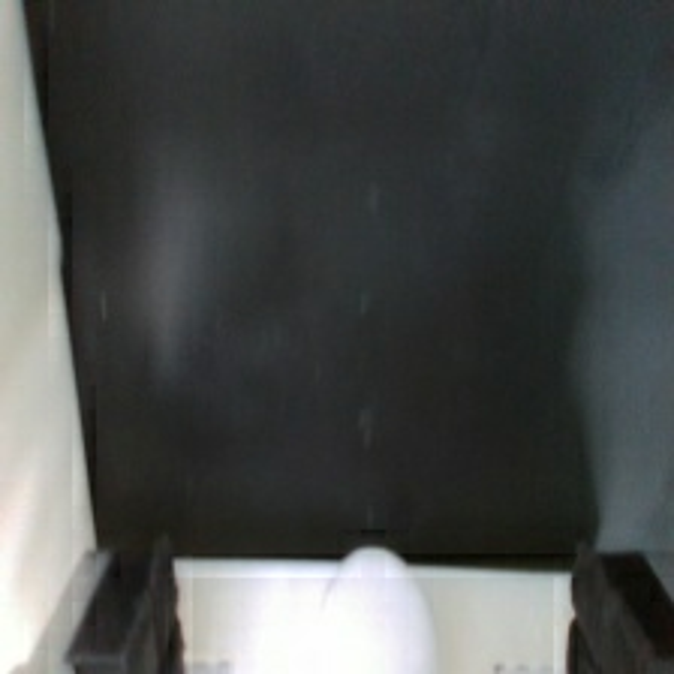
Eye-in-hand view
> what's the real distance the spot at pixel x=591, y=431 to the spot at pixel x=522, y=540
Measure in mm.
I'd say 20 millimetres.
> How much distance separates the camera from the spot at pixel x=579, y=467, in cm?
10.7 centimetres or so.
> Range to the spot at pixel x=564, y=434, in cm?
10.5 centimetres, roughly.
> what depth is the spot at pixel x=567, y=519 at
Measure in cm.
It's 11.1 centimetres away.
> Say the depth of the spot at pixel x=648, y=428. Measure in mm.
It's 105 millimetres away.
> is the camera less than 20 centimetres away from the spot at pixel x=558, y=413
yep
